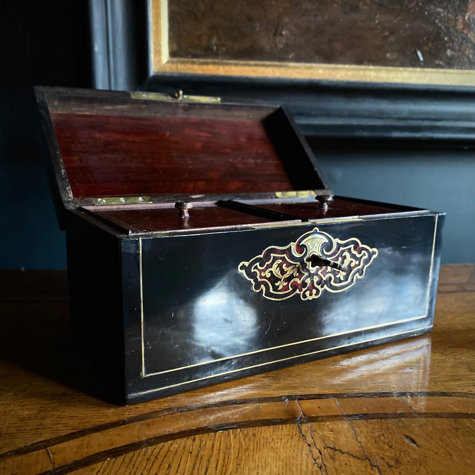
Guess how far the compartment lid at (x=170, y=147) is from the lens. 57.9cm
